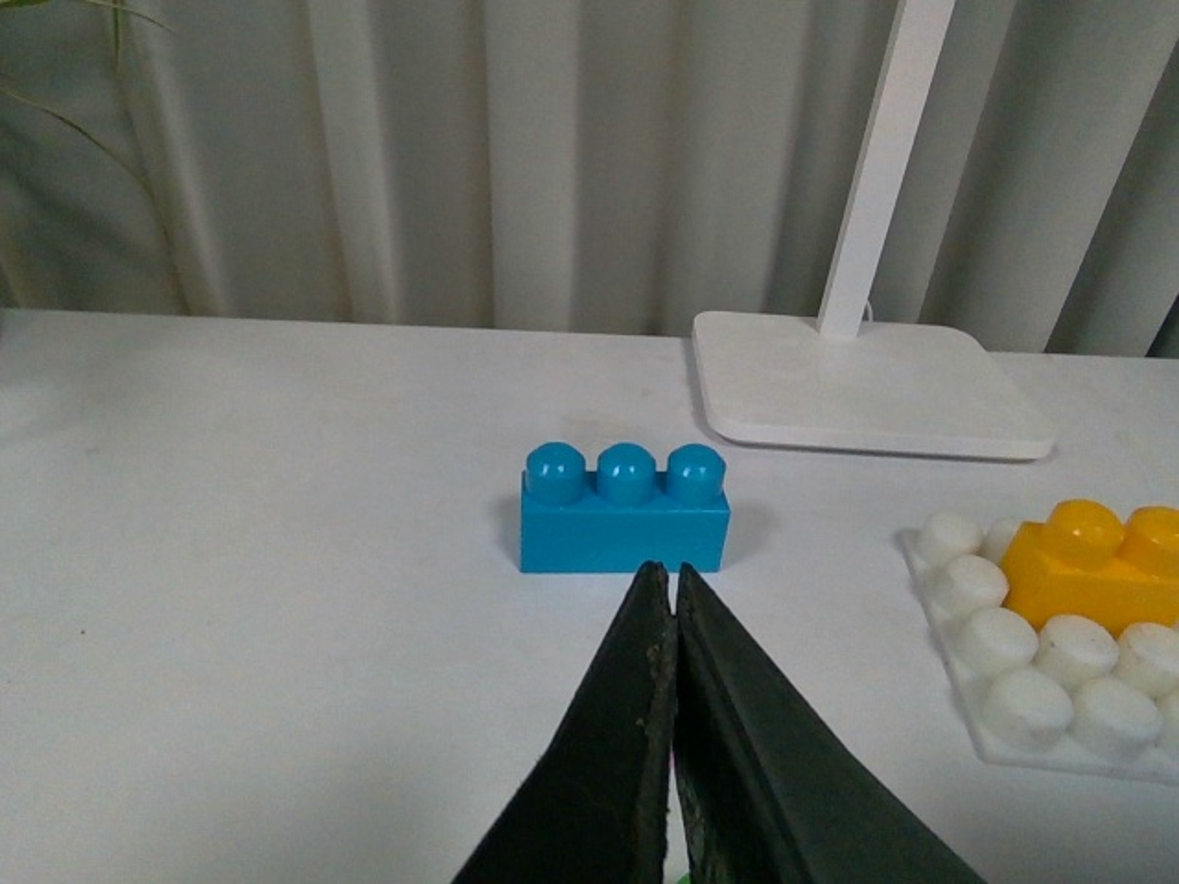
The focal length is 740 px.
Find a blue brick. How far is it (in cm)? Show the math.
Pixel: (616, 516)
Opposite edges: (522, 507), (728, 507)
Span in the image = 728 - 522 = 206 px
Physical span ~ 9.5 cm
Depth = focal length * physical span / span in the image = 740 * 9.5 / 206 = 34.1 cm
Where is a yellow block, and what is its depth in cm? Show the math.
Pixel: (1082, 562)
Opposite edges: (1089, 501), (1089, 617)
Span in the image = 617 - 501 = 116 px
Physical span ~ 5.0 cm
Depth = focal length * physical span / span in the image = 740 * 5.0 / 116 = 31.9 cm
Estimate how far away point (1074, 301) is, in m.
0.646
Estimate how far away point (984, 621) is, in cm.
30.7
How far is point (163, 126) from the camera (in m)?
0.537
